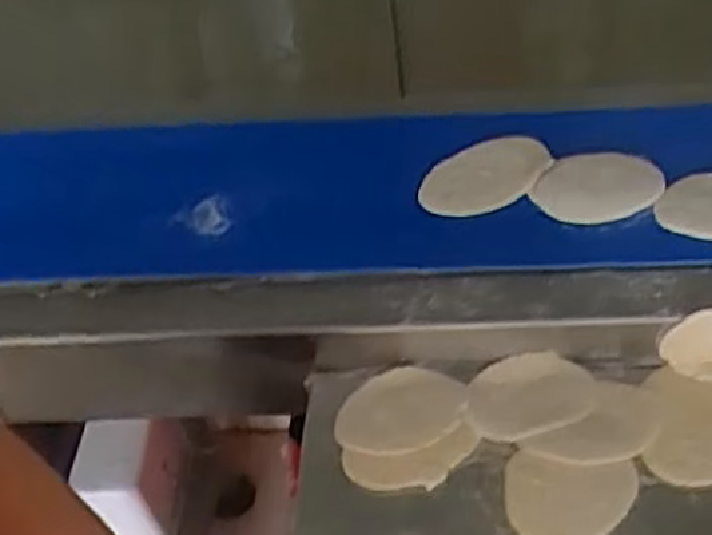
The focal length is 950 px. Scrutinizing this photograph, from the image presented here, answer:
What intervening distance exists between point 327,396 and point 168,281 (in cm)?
14.6

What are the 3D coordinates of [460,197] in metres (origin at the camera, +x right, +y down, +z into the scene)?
(0.083, -0.053, 0.741)

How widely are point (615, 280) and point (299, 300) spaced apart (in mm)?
233

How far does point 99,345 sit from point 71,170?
0.172 m

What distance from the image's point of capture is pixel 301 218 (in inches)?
30.14

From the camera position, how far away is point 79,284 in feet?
2.425

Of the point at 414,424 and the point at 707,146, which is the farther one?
the point at 707,146

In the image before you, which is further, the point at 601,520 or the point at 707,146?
the point at 707,146

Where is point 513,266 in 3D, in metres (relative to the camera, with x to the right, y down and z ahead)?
(0.119, 0.000, 0.700)

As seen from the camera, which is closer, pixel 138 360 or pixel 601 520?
pixel 601 520

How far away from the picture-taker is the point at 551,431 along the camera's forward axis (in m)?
0.644

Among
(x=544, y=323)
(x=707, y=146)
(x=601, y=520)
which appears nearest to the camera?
(x=601, y=520)

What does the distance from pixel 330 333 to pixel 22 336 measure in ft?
0.726

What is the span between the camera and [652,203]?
0.715 meters

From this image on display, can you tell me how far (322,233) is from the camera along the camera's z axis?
75.4 cm

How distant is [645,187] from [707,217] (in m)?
0.054

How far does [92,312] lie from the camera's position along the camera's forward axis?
72.9 centimetres

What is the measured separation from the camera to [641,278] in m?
0.683

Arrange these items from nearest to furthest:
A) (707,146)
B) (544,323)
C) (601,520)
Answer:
1. (601,520)
2. (544,323)
3. (707,146)

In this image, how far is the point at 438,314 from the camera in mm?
681

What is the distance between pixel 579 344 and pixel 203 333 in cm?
27.3

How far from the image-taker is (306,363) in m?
0.718

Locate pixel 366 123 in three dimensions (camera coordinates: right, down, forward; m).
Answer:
(0.012, -0.116, 0.798)
